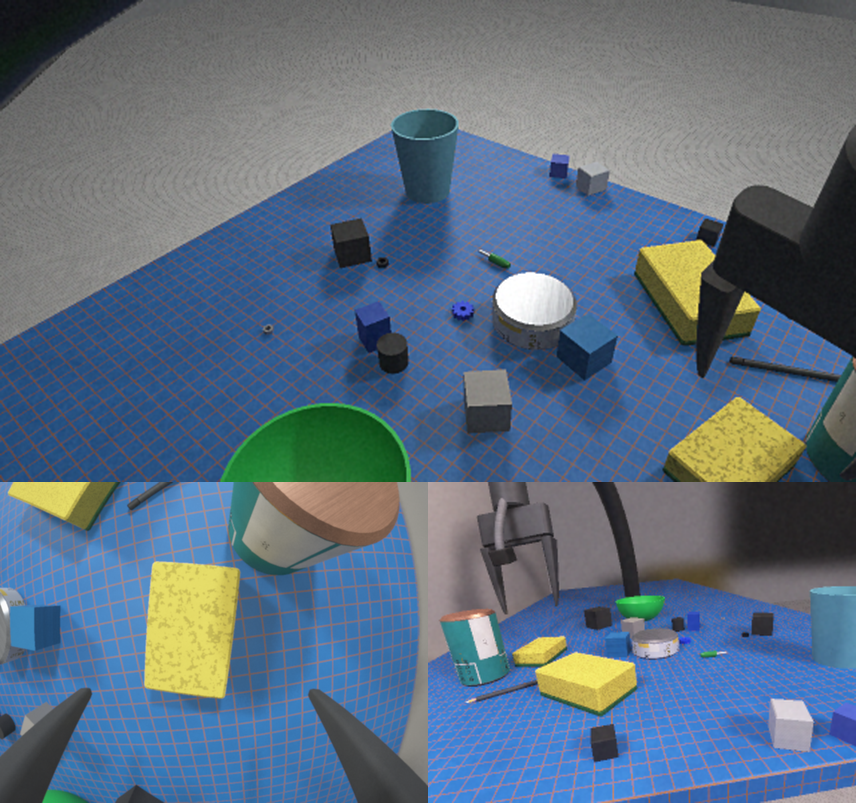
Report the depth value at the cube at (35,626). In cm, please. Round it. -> 14
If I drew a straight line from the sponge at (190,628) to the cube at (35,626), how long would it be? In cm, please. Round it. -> 13
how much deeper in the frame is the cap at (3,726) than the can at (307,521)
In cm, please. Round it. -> 12
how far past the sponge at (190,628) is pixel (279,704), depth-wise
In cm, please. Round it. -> 4
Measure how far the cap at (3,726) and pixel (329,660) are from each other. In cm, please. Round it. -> 40
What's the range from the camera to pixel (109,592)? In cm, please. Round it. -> 17
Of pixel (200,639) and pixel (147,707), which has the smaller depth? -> pixel (200,639)
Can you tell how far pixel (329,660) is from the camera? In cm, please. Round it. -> 18
